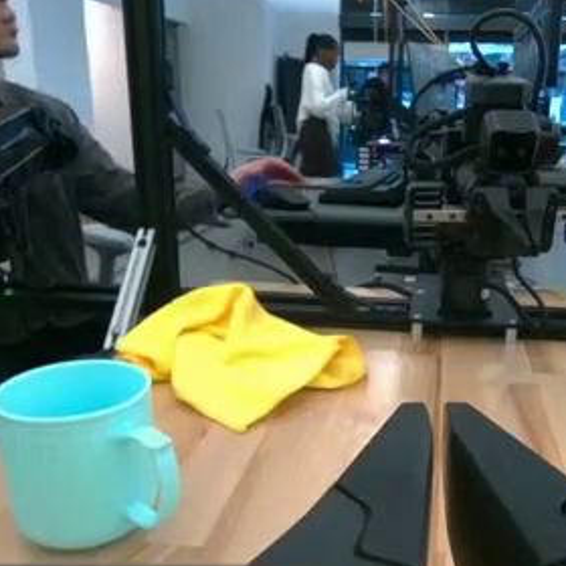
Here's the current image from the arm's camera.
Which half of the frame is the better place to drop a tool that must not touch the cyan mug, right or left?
right

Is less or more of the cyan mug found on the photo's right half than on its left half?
less

